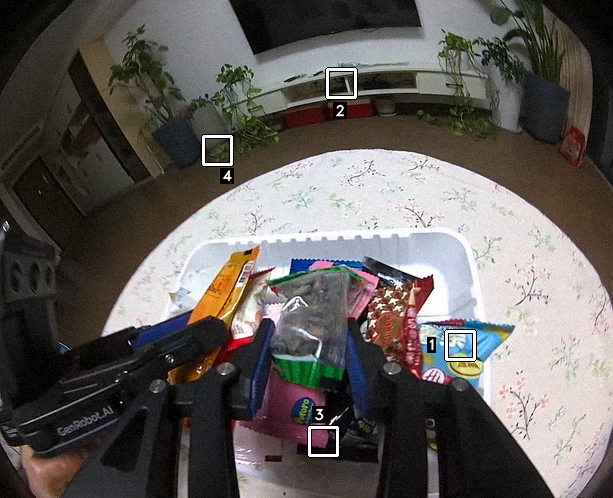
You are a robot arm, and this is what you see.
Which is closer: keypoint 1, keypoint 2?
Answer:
Looks like keypoint 1.
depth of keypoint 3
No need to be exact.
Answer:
Roughly 0.1 metres.
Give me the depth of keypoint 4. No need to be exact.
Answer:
1.8 metres, roughly.
